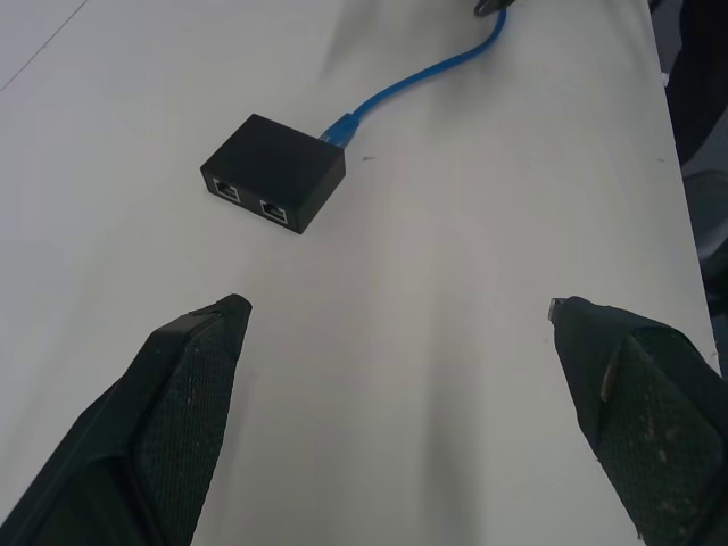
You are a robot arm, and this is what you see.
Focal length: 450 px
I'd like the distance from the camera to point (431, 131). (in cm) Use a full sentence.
The z-distance from the camera to point (431, 131) is 24.3 centimeters.
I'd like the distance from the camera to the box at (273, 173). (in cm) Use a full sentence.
The z-distance from the camera to the box at (273, 173) is 20.9 centimeters.
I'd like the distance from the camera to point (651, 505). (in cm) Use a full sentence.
The z-distance from the camera to point (651, 505) is 6.8 centimeters.
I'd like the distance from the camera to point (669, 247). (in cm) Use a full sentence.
The z-distance from the camera to point (669, 247) is 21.0 centimeters.
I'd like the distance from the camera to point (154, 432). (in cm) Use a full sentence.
The z-distance from the camera to point (154, 432) is 6.1 centimeters.
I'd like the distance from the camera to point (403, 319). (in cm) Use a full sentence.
The z-distance from the camera to point (403, 319) is 19.0 centimeters.
